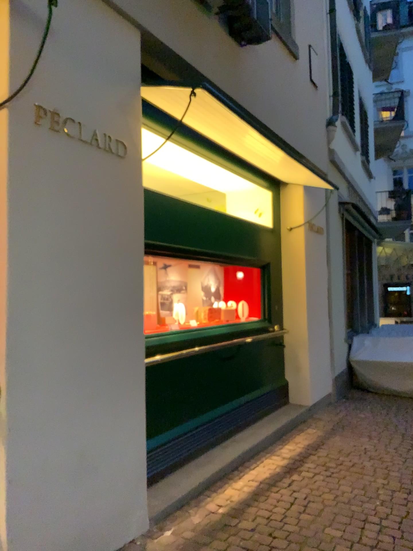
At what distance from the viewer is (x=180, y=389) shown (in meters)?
3.82

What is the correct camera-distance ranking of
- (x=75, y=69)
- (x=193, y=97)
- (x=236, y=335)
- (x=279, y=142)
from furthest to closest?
(x=236, y=335), (x=279, y=142), (x=193, y=97), (x=75, y=69)

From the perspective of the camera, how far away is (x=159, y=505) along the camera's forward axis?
301 centimetres

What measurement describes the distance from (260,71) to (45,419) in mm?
3856

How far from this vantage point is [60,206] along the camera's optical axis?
2340 mm

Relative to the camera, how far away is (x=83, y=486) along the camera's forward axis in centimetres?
239

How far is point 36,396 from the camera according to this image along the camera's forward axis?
2.16m

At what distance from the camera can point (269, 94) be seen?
15.6 feet

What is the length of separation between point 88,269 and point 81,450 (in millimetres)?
943

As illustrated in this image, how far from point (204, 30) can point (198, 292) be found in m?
2.45

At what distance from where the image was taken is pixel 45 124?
227 cm

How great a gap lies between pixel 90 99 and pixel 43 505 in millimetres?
2102

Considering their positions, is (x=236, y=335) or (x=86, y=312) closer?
(x=86, y=312)

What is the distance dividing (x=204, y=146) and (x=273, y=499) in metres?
2.96

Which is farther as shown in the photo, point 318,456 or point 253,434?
point 253,434

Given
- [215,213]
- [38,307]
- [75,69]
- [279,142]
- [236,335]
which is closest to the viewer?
[38,307]

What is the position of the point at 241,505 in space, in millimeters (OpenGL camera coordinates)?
(239, -1600, -3121)

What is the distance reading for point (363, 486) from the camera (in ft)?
11.5

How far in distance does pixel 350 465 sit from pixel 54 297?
299cm

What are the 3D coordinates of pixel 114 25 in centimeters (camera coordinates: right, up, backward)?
(-55, 147, -278)

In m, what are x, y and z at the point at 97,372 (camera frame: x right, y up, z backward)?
(-0.59, -0.56, -2.52)

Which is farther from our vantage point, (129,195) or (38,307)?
(129,195)

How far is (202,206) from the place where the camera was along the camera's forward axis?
165 inches
